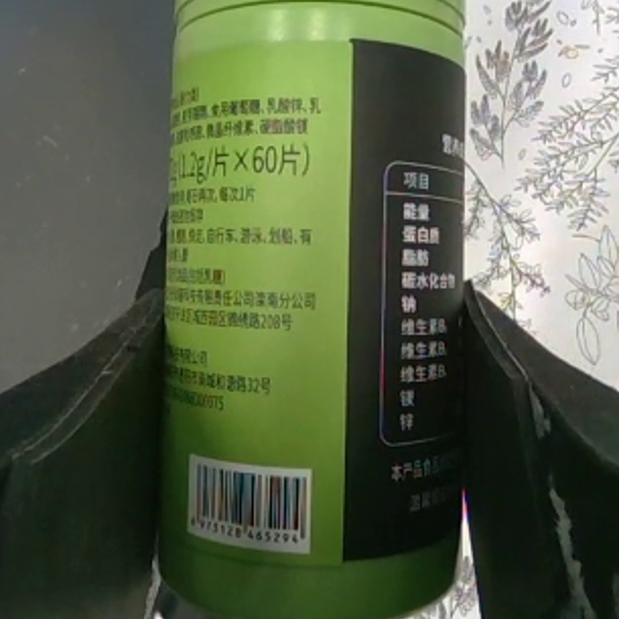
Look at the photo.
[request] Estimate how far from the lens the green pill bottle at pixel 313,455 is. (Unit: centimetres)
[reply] 10.8 centimetres from the camera.
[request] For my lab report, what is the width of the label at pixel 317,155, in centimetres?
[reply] 4.5 centimetres
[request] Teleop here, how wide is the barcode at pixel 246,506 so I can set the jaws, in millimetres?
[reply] About 11 millimetres, judging by the image.
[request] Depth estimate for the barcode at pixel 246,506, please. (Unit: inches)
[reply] Close to 4.3 inches.
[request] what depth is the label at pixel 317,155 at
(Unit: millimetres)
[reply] The depth is 112 millimetres.
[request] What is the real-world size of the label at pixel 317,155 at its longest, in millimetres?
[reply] Approximately 71 millimetres.
